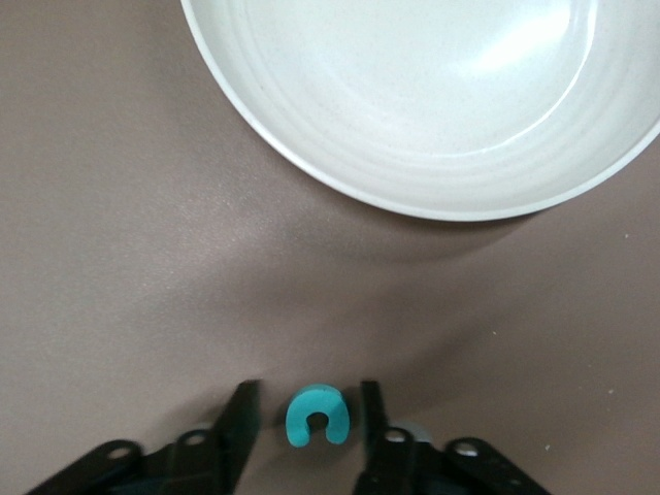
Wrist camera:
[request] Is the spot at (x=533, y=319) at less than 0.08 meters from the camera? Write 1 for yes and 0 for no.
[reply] 0
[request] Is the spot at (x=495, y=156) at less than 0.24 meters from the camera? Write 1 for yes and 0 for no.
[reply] 1
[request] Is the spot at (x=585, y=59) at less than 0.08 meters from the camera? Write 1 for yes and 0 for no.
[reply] 0
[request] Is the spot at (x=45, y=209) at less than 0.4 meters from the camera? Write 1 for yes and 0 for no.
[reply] 1
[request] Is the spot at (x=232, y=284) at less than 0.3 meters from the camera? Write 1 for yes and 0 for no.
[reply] 1
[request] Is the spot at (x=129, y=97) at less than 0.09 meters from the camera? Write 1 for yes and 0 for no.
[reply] 0
